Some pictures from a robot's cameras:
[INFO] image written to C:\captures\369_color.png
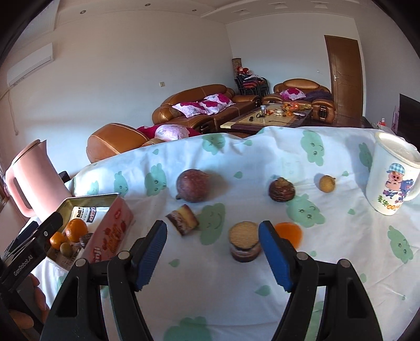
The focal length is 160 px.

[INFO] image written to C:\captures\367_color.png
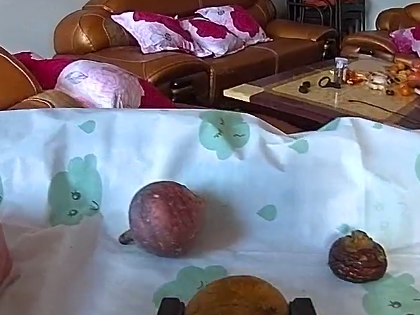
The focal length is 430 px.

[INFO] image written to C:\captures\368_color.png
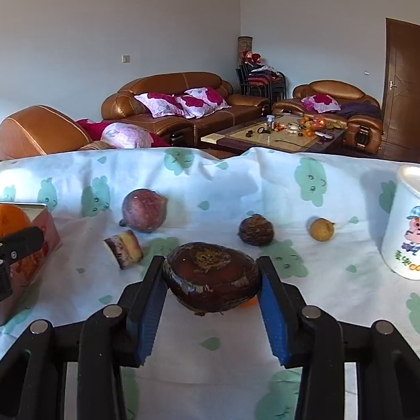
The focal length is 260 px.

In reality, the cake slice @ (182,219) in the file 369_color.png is 1.1 inches wide.
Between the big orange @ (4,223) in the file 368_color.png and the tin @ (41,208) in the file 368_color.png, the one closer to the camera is the big orange.
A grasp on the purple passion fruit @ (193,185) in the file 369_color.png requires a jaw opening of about 1.9 inches.
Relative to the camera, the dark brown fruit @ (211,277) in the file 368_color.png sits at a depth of 3.8 inches.
